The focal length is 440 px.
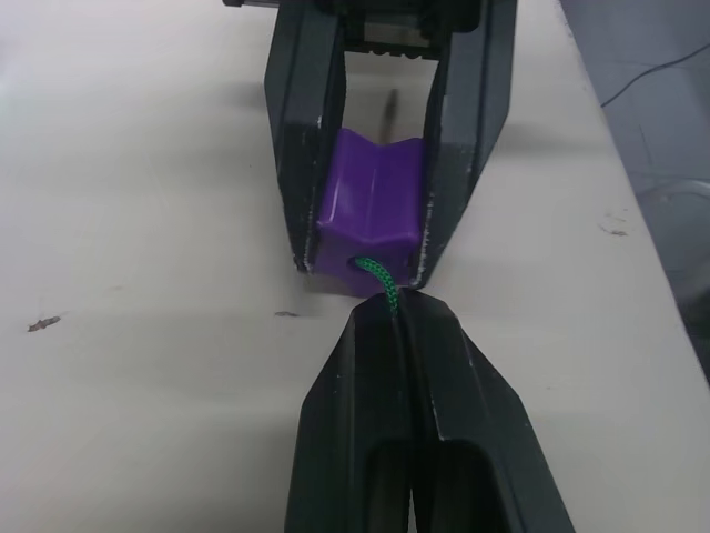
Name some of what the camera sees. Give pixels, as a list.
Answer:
- green lace [383,278]

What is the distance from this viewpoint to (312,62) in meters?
0.09

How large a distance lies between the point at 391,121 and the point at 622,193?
0.259 feet

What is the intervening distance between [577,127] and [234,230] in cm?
12.6

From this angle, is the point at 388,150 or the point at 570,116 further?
the point at 570,116

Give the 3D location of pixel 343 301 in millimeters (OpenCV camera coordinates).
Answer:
(-3, 9, 115)

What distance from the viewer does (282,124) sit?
8.8cm

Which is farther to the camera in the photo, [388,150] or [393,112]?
[393,112]

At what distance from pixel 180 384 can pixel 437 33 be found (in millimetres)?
108

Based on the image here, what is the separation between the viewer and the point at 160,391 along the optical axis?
0.338ft

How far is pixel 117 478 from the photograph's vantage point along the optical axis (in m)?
0.09

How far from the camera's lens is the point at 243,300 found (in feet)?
0.38

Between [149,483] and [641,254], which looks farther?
[641,254]

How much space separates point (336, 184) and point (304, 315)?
0.04 meters

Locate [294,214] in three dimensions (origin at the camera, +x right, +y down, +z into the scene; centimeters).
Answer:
(-1.3, -1.1, 9.2)

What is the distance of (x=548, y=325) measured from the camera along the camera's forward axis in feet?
0.37

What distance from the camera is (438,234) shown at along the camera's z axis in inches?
3.51

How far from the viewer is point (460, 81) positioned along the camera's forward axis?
90 millimetres
